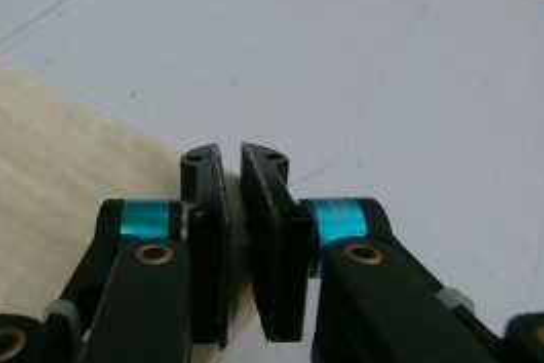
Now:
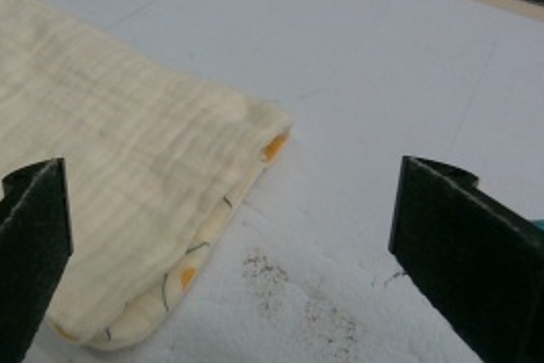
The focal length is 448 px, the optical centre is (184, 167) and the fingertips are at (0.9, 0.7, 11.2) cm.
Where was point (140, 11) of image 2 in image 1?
[56, 8]
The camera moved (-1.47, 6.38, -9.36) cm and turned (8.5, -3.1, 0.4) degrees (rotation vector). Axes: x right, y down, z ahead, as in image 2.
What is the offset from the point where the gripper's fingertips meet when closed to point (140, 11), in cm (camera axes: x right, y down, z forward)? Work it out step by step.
Same point in image 1: (56, 8)
Lens distortion: small
Corrected for the turn = (56, 8) rotated by (-8.5, 3.1, -0.4) degrees = (86, 82)
Shift in y = 82 - 11 = 71 px
Pixels from centre = 82 - 167 = -85 px
Depth = (focal length * move down - pixels from centre * move ahead) / shift = (448 * 6.38 - (-85) * (-9.36)) / 71 = (2858.24 - 795.6) / 71 = 2062.64 / 71 = 29.1 cm
Right of the camera = (x - centre x) * depth / focal length = (140 - 184) * 29.1 / 448 = -2.9 cm
Down from the camera = (y - centre y) * depth / focal length = (11 - 167) * 29.1 / 448 = -10.1 cm
Offset = (right, down, depth) - fingertips = (-2.9, -10.1, 29.1) - (0.9, 0.7, 11.2) = (-3.8, -10.8, 17.9) cm
Between the fingers? no
